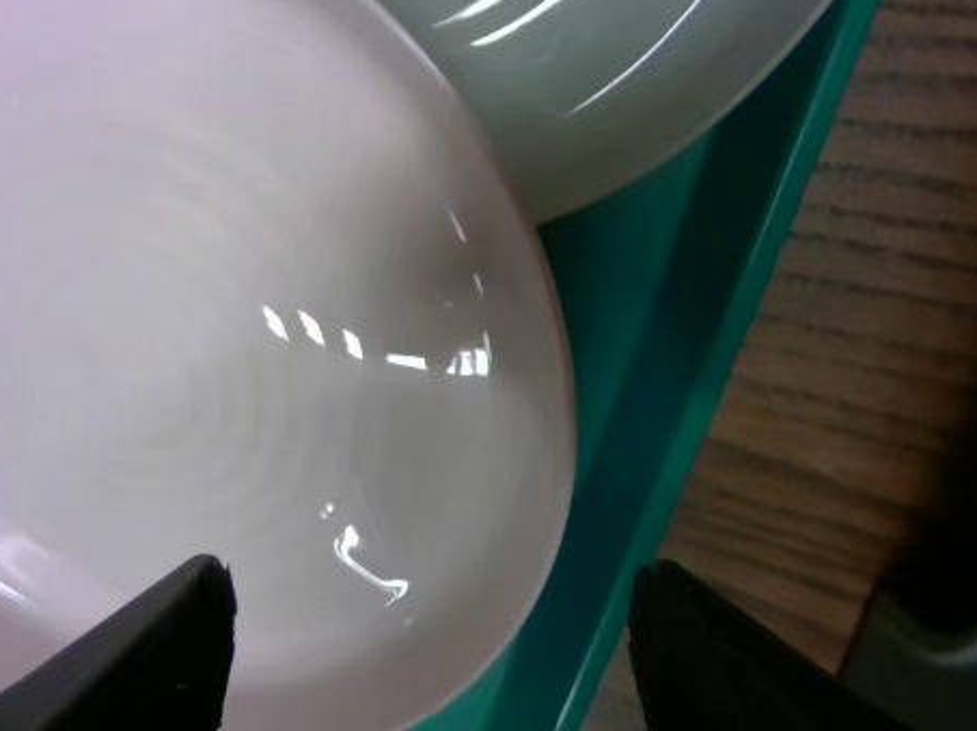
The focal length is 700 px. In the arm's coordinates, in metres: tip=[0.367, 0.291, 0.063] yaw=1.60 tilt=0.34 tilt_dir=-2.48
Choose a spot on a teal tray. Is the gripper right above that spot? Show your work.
Teal tray: at (727, 365)
Going straight down, the gripper lands at: (481, 470)
Error right in the picture ≈ 0.046 m
Error up in the picture ≈ 0.025 m
Picture right, in the arm's axes = (cos(yaw), sin(yaw)) = (cos(1.60), sin(1.60)) = (-0.029, 1.000)
Picture up, in the arm's axes = (-sin(yaw), cos(yaw)) = (-1.000, -0.029)
Move = error right · picture right + error up · picture up = 0.046 · (-0.029, 1.000) + 0.025 · (-1.000, -0.029) = (-0.026, 0.045) m
Goal = tip + move = (0.367, 0.291) + (-0.026, 0.045) = (0.341, 0.336) m
Length of the move = √((-0.026)² + 0.045²) = 0.052 m
Lined up (within 0.02 m)? 0.052 ≥ 0.02, so no
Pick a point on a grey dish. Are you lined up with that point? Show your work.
Grey dish: at (609, 42)
Going straight down, the gripper lands at: (481, 470)
Error right in the picture ≈ 0.023 m
Error up in the picture ≈ 0.085 m
Picture right, in the arm's axes = (cos(yaw), sin(yaw)) = (cos(1.60), sin(1.60)) = (-0.029, 1.000)
Picture up, in the arm's axes = (-sin(yaw), cos(yaw)) = (-1.000, -0.029)
Move = error right · picture right + error up · picture up = 0.023 · (-0.029, 1.000) + 0.085 · (-1.000, -0.029) = (-0.086, 0.021) m
Goal = tip + move = (0.367, 0.291) + (-0.086, 0.021) = (0.281, 0.312) m
Length of the move = √((-0.086)² + 0.021²) = 0.089 m
Lined up (within 0.02 m)? 0.089 ≥ 0.02, so no
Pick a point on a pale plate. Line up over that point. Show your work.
Pale plate: at (134, 324)
Going straight down, the gripper lands at: (481, 470)
Error right in the picture ≈ -0.081 m
Error up in the picture ≈ 0.028 m
Picture right, in the arm's axes = (cos(yaw), sin(yaw)) = (cos(1.60), sin(1.60)) = (-0.029, 1.000)
Picture up, in the arm's axes = (-sin(yaw), cos(yaw)) = (-1.000, -0.029)
Move = error right · picture right + error up · picture up = -0.081 · (-0.029, 1.000) + 0.028 · (-1.000, -0.029) = (-0.026, -0.082) m
Goal = tip + move = (0.367, 0.291) + (-0.026, -0.082) = (0.341, 0.209) m
Length of the move = √((-0.026)² + (-0.082)²) = 0.086 m
Lined up already (within 0.02 m)? 0.086 ≥ 0.02, so no
